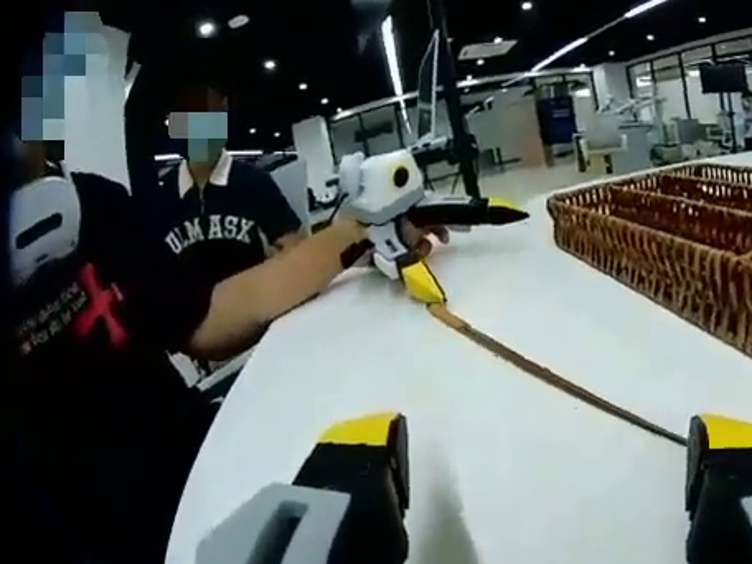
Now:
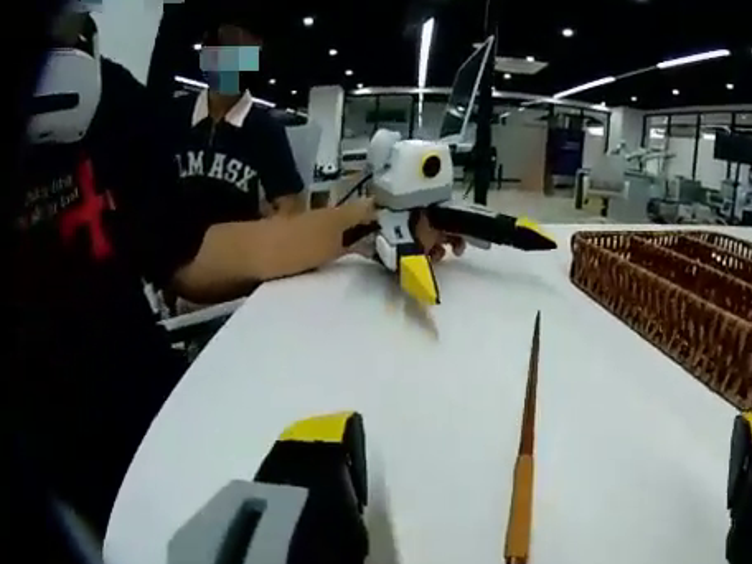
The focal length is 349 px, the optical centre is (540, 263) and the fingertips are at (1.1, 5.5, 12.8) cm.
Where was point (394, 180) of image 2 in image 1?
[370, 198]
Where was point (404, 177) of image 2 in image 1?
[379, 193]
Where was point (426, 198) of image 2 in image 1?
[403, 205]
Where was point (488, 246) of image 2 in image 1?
[469, 229]
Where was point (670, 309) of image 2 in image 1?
[644, 252]
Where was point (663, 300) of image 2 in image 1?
[637, 245]
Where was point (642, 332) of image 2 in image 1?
[626, 281]
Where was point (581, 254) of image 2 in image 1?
[558, 217]
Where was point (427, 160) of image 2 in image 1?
[396, 171]
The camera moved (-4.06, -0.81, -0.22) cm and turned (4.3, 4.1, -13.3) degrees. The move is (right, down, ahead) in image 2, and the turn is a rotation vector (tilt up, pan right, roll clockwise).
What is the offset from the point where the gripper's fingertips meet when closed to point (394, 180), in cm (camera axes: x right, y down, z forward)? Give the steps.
Match in image 1: (370, 198)
Lens distortion: too large to triangulate
Depth by eye ≈ 30.0 cm
Right of the camera ≈ -13.7 cm
Down from the camera ≈ -7.8 cm
From the fingertips = (right, down, depth) − fingertips = (-13.7, -7.8, 30.0) − (1.1, 5.5, 12.8) = (-14.8, -13.3, 17.2) cm
Would closing now pinch that exact spot? no
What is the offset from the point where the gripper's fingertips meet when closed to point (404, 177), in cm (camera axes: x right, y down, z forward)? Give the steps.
Match in image 1: (379, 193)
Lens distortion: too large to triangulate
Depth by eye ≈ 30.3 cm
Right of the camera ≈ -12.8 cm
Down from the camera ≈ -8.1 cm
From the fingertips = (right, down, depth) − fingertips = (-12.8, -8.1, 30.3) − (1.1, 5.5, 12.8) = (-13.9, -13.6, 17.5) cm
Would closing now pinch that exact spot? no
